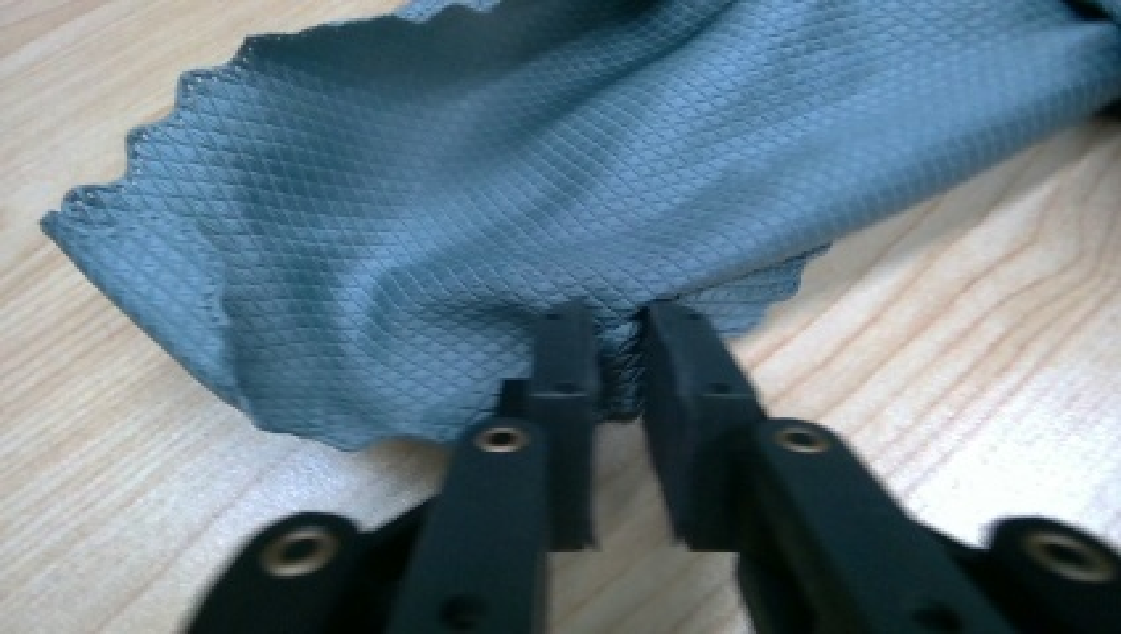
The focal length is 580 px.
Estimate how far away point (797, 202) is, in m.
0.097
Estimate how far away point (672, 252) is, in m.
0.096
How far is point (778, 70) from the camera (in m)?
0.115
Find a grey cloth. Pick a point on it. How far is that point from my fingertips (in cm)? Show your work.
Where the fingertips would meet: at (609, 355), depth ≈ 11.4 cm
Grey cloth: at (442, 167), depth ≈ 11.3 cm
Ahead = object depth − fingertip depth = 11.3 − 11.4 = -0.1 cm
Right of the fingertips ≈ -3.3 cm
Down from the fingertips ≈ -3.7 cm
Total distance = √(ahead² + right² + down²) = √((-0.1)² + (-3.3)² + (-3.7)²) = 5.0 cm
